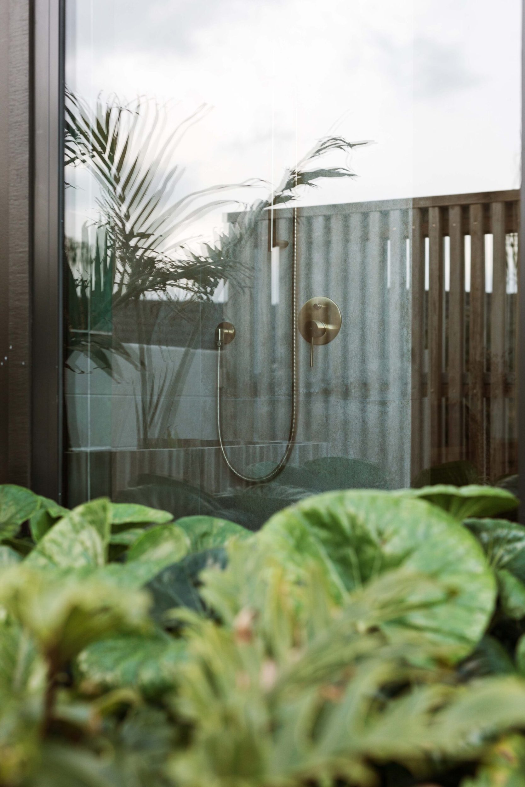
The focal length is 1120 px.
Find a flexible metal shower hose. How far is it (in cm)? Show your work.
Position in the image: (294, 393)
Edges: (252, 482), (294, 208)
Span in pixels = sqrt((294 - 252)^2 + (482 - 208)^2) = 277 px
Real span ≈ 80.7 cm
Depth = focal length * real span / span in pixels = 1120 * 80.7 / 277 = 326.3 cm
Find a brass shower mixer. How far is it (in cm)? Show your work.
Position in the image: (319, 322)
Edges: (310, 365), (324, 297)
Span in pixels = sqrt((324 - 310)^2 + (365 - 297)^2) = 69 px
Real span ≈ 19.8 cm
Depth = focal length * real span / span in pixels = 1120 * 19.8 / 69 = 321.4 cm
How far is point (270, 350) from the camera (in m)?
3.282
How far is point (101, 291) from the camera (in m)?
3.515
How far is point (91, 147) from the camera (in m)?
3.539
